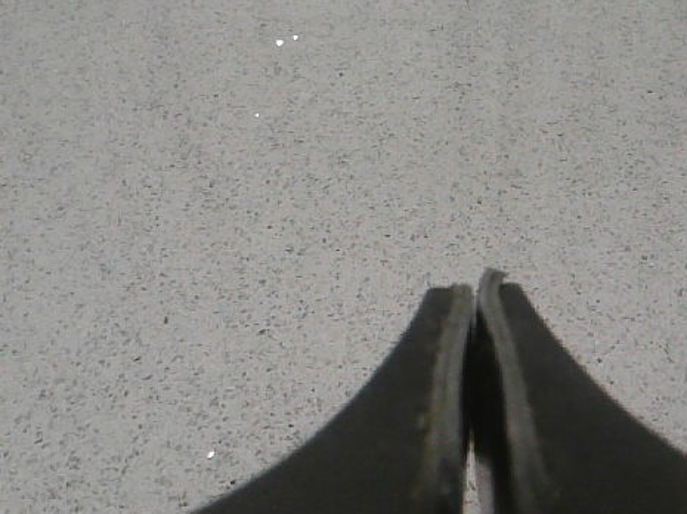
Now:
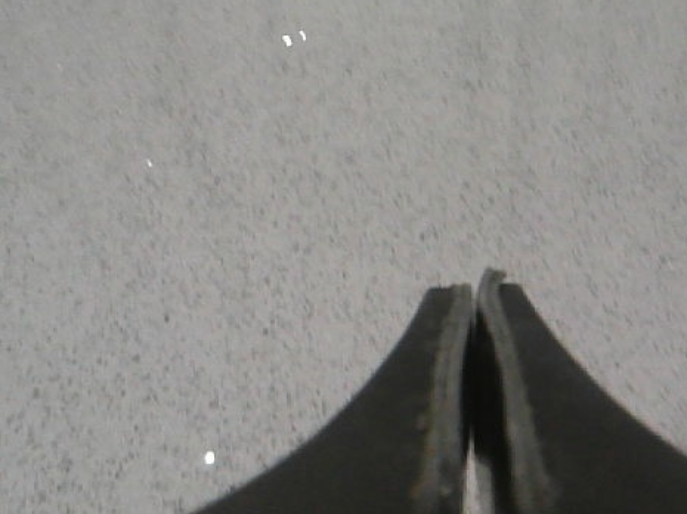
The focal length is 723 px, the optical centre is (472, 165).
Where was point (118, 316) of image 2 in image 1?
[120, 318]
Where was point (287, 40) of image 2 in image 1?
[279, 42]
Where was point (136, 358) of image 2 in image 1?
[138, 359]
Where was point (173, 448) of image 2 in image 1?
[176, 445]
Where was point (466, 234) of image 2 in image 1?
[454, 234]
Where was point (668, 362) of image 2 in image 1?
[648, 357]
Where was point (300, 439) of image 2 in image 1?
[297, 435]
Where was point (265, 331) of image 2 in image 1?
[261, 331]
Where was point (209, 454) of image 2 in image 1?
[210, 450]
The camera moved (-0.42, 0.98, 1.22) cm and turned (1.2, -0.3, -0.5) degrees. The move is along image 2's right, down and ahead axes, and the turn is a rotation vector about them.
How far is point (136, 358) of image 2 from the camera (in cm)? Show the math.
In image 1: (138, 359)
Lens distortion: small
Corrected for the turn = (138, 359) rotated by (-1.2, 0.3, 0.5) degrees = (139, 372)
Disparity in y = 372 - 358 = 14 px
Pixels from centre = 372 - 165 = 207 px
Depth = (focal length × move down - pixels from centre × move ahead) / disparity = (723 × 0.98 - 207 × 1.22) / 14 = (708.54 - 252.54) / 14 = 456 / 14 = 32.6 cm
